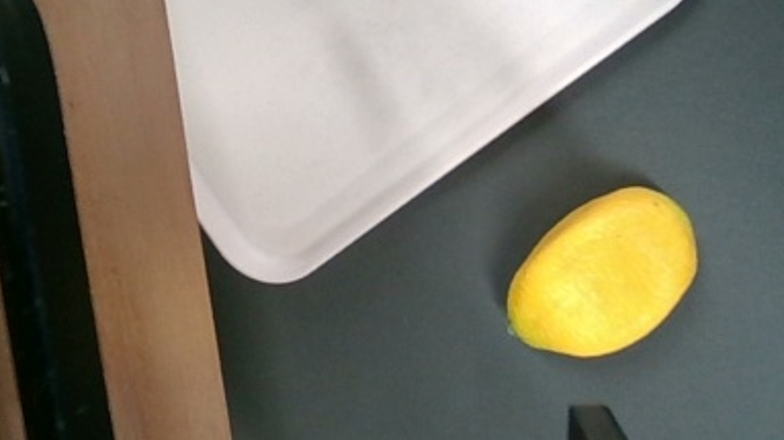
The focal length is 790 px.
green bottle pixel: Not in view
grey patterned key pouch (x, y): Not visible
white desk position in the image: No white desk in view
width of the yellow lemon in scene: 0.055 m
